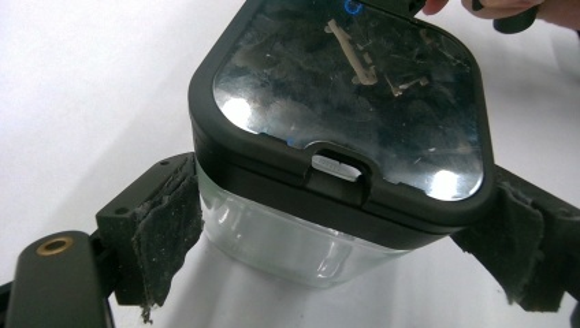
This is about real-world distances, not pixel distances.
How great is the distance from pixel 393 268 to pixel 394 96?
9.9 cm

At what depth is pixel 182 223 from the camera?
84 mm

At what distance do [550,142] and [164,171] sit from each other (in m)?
0.27

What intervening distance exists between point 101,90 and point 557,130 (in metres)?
0.32

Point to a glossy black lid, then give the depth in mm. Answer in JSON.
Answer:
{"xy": [342, 103], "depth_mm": 71}

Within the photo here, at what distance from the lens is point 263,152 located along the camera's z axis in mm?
60

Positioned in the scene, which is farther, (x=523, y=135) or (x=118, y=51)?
(x=523, y=135)

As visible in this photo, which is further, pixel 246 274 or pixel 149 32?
pixel 149 32

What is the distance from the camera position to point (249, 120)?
63mm

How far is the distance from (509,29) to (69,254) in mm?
267

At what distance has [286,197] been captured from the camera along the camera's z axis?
0.220ft

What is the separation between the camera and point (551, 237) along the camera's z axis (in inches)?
2.33

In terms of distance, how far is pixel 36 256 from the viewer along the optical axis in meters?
0.06

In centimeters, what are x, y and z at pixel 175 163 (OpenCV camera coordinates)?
(-3.4, 0.0, 8.7)

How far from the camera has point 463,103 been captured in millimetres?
79

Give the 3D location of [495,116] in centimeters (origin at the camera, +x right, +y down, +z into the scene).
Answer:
(15.6, -3.6, 22.3)

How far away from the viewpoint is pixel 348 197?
64mm
